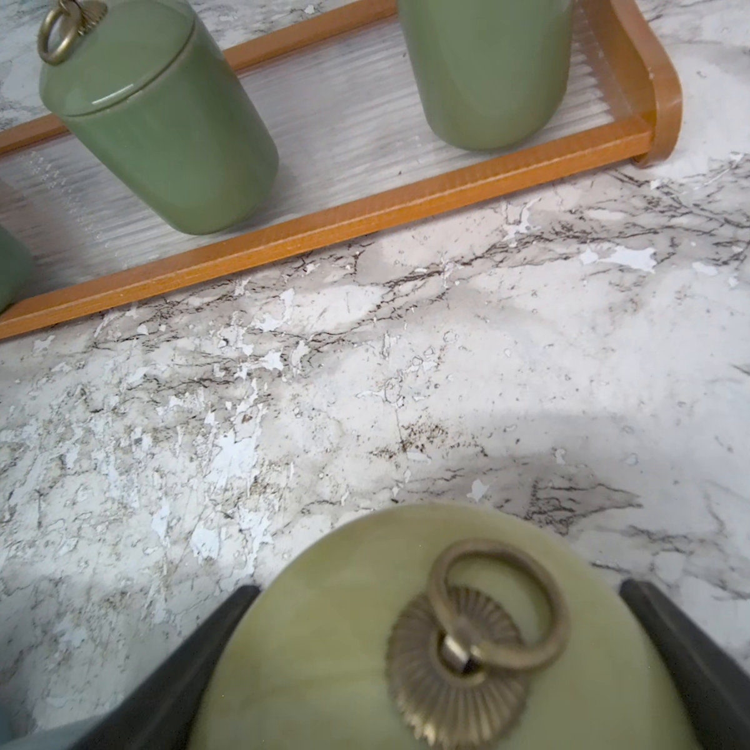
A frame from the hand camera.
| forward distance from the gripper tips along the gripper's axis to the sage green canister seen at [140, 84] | 13.1 cm |
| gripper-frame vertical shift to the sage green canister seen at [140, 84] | up 10.9 cm |
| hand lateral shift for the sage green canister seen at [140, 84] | left 11.7 cm |
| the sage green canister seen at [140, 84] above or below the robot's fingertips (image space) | above |
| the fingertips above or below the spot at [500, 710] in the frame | above |
